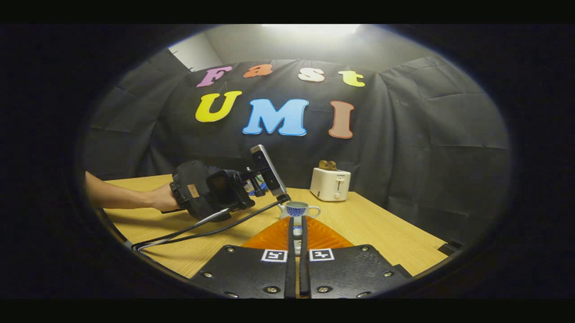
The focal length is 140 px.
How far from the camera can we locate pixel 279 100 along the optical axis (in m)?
0.72

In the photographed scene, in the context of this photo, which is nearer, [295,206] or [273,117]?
[295,206]

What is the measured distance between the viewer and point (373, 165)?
674mm

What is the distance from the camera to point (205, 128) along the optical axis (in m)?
0.72

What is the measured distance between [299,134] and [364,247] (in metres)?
0.74

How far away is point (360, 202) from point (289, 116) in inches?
25.69

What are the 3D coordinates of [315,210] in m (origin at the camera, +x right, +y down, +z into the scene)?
(0.101, 0.159, 0.472)

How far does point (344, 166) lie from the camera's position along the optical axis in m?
0.76

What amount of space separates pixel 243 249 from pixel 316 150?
73.6 cm

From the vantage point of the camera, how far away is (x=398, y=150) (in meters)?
0.52

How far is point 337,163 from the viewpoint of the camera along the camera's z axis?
761mm

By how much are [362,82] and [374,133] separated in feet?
1.78

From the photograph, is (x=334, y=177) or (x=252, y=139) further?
(x=252, y=139)

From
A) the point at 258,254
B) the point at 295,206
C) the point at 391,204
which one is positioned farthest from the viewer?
the point at 391,204

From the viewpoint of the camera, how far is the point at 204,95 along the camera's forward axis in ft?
2.08

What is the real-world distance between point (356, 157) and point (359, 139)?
0.445 feet

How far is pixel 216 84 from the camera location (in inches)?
25.64

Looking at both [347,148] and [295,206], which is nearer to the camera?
[295,206]

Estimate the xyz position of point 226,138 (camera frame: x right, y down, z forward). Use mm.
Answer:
(-369, -232, 736)

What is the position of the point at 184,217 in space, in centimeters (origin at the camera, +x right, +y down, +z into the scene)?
(-28.8, 14.3, 26.7)

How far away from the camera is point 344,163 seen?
2.496 ft

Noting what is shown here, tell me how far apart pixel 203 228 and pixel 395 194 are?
810 mm

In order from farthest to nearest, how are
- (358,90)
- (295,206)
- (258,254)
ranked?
1. (358,90)
2. (295,206)
3. (258,254)
